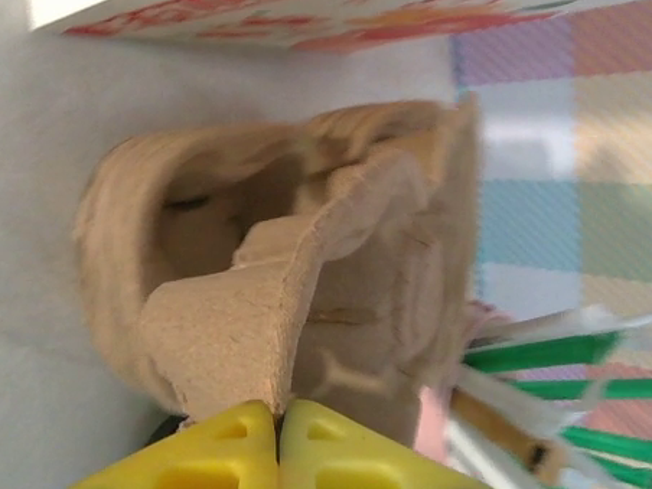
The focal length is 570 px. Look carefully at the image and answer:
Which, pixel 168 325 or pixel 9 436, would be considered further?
pixel 9 436

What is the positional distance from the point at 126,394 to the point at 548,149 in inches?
15.65

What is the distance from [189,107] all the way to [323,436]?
23.1 cm

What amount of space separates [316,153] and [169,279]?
0.084m

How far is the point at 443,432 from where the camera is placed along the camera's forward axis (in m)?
0.280

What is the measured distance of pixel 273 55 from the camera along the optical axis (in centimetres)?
31.9

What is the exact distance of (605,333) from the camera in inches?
8.98

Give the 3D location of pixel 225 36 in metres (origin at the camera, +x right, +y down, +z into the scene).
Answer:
(-0.048, -0.100, 0.265)

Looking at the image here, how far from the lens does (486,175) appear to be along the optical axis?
0.544 metres

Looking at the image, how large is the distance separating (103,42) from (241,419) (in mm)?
212

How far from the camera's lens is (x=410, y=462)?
0.072m

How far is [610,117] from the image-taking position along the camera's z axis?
46.0 cm

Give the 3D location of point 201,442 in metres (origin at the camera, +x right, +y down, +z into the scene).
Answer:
(-0.017, 0.026, 0.075)

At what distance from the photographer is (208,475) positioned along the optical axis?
0.231 ft

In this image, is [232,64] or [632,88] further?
[632,88]

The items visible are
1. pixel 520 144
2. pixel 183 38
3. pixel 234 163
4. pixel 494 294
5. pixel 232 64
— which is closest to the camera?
pixel 234 163

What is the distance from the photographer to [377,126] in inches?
10.11
